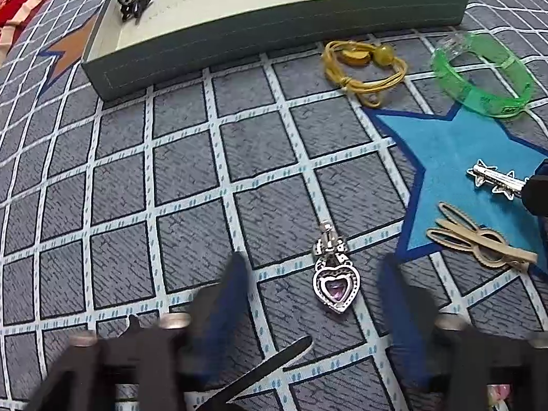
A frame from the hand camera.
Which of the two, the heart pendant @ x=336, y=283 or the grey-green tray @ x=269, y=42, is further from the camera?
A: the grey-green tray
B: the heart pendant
A
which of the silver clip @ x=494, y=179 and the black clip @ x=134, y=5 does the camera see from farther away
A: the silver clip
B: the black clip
B
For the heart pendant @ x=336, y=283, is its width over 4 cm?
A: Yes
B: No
B
